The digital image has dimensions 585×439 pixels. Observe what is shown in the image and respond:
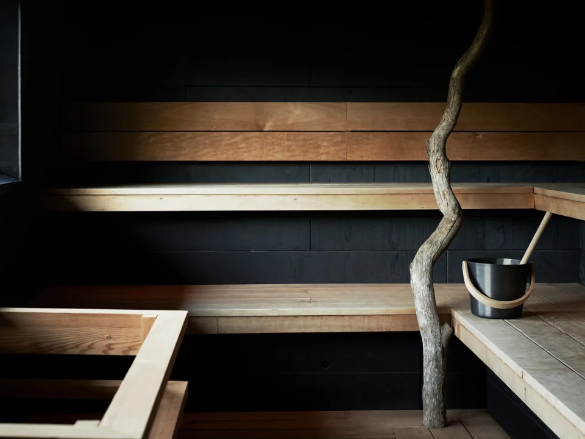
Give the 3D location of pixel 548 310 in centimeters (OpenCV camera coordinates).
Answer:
(113, 40, 293)

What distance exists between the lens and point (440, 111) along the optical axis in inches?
134

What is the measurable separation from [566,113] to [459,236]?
841 millimetres

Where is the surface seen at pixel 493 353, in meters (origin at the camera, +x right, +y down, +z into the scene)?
(0.73, 0.48, 2.40)

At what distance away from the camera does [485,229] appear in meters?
3.51

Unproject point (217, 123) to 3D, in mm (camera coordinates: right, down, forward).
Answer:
(-381, -487, 3409)

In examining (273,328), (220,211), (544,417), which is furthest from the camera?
(220,211)

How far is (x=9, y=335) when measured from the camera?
1843 millimetres

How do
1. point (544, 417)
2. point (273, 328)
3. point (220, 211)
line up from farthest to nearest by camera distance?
point (220, 211)
point (273, 328)
point (544, 417)

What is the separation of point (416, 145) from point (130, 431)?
2643 mm

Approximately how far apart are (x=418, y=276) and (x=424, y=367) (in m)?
0.40

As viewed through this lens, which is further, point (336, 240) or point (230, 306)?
point (336, 240)

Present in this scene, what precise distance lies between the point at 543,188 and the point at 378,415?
133 cm

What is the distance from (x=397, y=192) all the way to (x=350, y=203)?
217 millimetres

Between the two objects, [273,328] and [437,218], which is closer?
[273,328]

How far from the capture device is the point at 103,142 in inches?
135

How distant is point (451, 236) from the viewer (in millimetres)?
2827

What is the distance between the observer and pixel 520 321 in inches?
108

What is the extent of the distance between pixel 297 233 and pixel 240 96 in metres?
0.76

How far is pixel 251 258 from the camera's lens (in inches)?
138

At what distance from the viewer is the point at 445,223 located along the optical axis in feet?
9.27

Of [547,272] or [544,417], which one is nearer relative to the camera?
[544,417]

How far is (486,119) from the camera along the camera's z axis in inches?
135
